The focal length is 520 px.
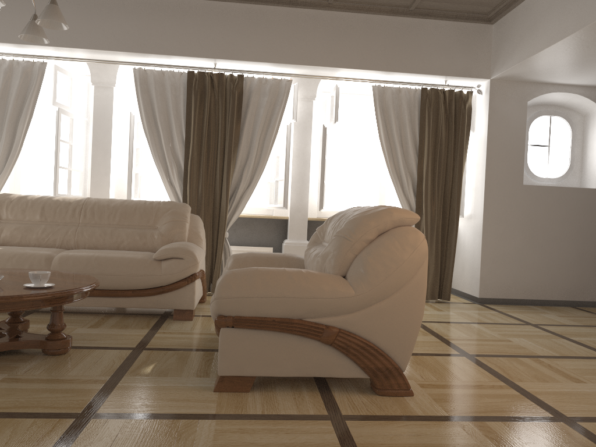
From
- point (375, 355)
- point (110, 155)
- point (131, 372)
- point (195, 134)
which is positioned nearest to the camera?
point (375, 355)

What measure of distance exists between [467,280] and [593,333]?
163cm

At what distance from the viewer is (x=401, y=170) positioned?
5381 millimetres

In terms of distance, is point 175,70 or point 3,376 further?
point 175,70

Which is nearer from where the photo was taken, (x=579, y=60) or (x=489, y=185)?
(x=579, y=60)

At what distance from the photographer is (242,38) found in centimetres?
502

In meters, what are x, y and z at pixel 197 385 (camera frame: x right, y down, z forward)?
(-0.48, 0.77, 2.44)

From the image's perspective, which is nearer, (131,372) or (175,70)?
(131,372)

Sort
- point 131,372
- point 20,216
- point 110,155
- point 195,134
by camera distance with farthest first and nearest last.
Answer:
point 110,155 > point 195,134 > point 20,216 > point 131,372

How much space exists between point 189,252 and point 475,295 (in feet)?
10.3

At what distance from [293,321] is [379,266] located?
48cm

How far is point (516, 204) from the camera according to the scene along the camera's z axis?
17.5ft

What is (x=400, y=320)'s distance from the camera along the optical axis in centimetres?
243

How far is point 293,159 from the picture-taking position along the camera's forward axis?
5.63m

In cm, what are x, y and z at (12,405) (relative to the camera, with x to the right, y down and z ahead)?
(-116, 74, 210)

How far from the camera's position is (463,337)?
12.2 ft

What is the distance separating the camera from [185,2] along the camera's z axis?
4960 millimetres

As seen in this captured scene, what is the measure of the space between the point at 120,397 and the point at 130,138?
3554mm

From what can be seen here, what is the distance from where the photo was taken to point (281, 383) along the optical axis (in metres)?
2.53

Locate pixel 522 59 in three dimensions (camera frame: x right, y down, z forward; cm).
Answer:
(202, -148, 466)

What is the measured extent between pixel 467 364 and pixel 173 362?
1.69 metres

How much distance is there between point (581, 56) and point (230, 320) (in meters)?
3.94

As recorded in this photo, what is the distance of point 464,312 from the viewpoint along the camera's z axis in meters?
4.73
